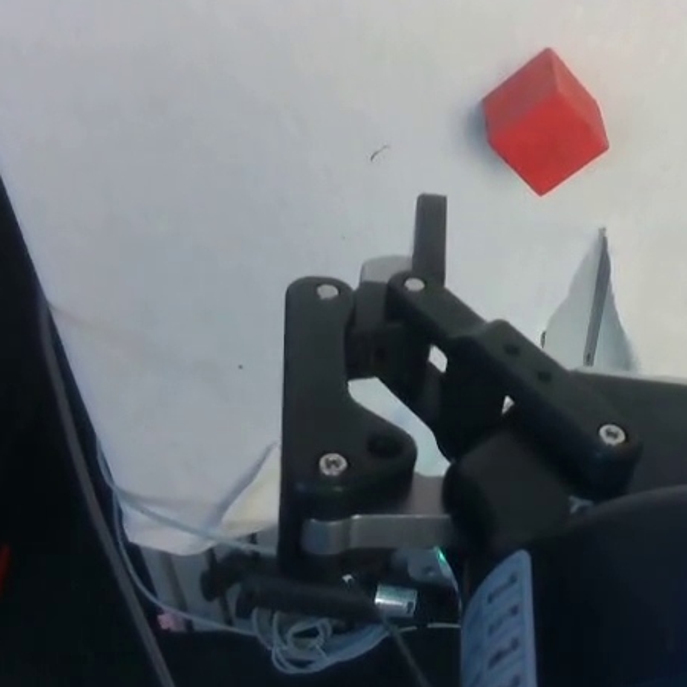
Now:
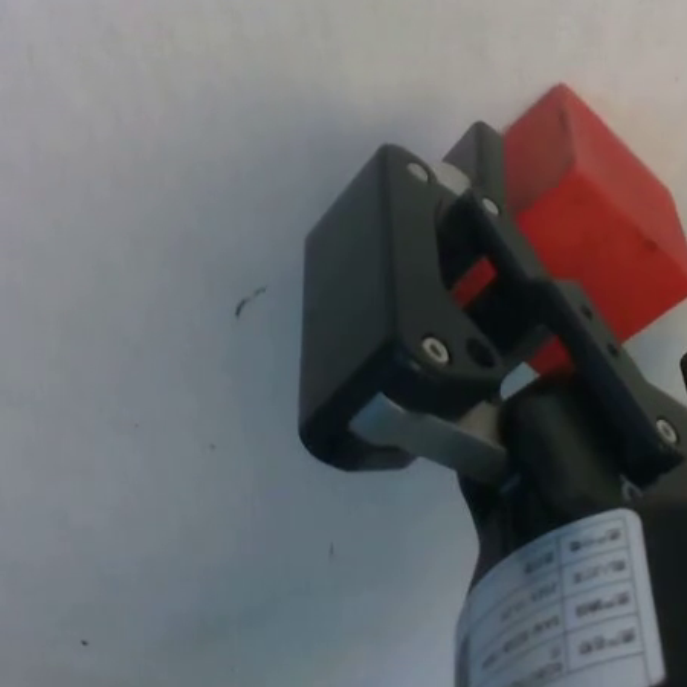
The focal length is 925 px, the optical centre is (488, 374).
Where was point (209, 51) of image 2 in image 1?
[383, 24]
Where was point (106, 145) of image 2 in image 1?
[323, 67]
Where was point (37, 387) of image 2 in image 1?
[257, 198]
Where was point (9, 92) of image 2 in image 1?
[282, 39]
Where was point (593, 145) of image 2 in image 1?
[563, 78]
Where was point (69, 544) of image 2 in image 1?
[251, 298]
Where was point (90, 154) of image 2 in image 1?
[315, 72]
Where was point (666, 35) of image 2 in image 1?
[598, 27]
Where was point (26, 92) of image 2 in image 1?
[290, 39]
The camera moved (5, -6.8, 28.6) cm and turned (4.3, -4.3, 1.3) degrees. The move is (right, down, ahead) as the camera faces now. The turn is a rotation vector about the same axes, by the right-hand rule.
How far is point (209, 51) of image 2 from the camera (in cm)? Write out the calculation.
In image 1: (383, 24)
Lens distortion: small
With the camera's turn undone = (383, 24) rotated by (-4.3, 4.3, -1.3) degrees = (448, 105)
Disparity in x = 448 - 209 = 239 px
Pixels from centre = 448 - 488 = -40 px
Depth = (focal length * move right - pixels from centre * move ahead) / disparity = (925 * 5 - (-40) * 28.6) / 239 = (4625 - (-1144)) / 239 = 5769 / 239 = 24.1 cm
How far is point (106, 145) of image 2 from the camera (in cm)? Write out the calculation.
In image 1: (323, 67)
Lens distortion: small
With the camera's turn undone = (323, 67) rotated by (-4.3, 4.3, -1.3) degrees = (391, 148)
Disparity in x = 391 - 106 = 285 px
Pixels from centre = 391 - 488 = -97 px
Depth = (focal length * move right - pixels from centre * move ahead) / disparity = (925 * 5 - (-97) * 28.6) / 285 = (4625 - (-2774.2)) / 285 = 7399.2 / 285 = 26.0 cm
